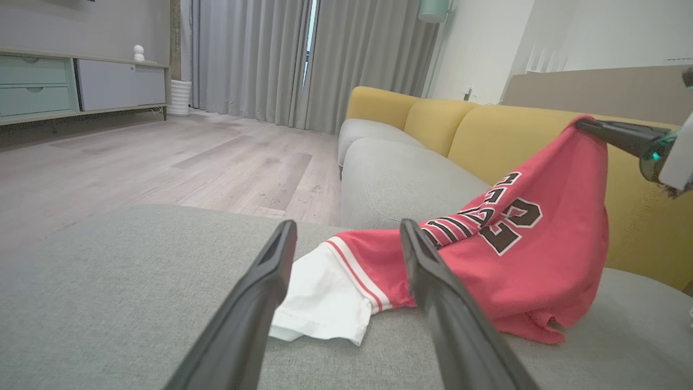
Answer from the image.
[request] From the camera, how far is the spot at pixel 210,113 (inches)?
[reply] 126.7
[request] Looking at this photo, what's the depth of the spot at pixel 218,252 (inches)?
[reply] 12.1
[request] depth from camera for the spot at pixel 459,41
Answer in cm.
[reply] 244.5
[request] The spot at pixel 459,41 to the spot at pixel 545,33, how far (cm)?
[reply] 104.3
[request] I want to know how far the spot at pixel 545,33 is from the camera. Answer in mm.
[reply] 1542
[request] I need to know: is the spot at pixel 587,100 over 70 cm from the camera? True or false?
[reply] true
